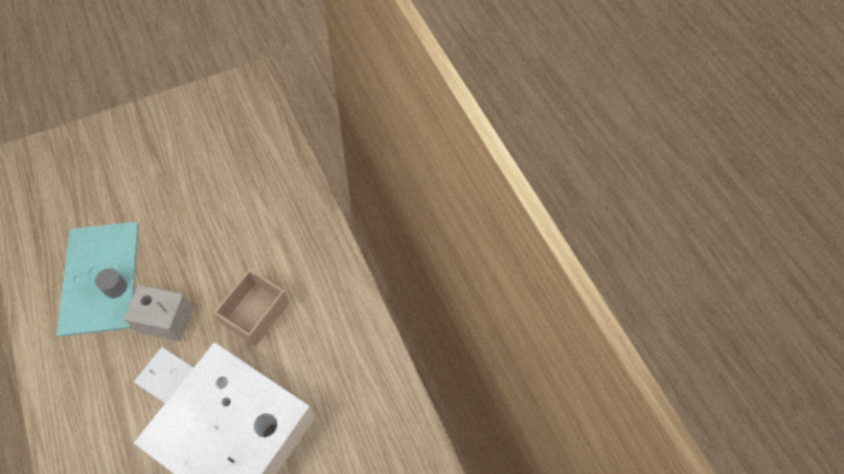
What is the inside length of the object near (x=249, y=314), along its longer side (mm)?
approx. 86 millimetres
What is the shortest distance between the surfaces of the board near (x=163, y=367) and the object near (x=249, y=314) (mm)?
approx. 83 millimetres
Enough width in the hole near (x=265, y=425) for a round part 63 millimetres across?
no
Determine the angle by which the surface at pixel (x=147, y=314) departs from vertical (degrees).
approx. 90 degrees
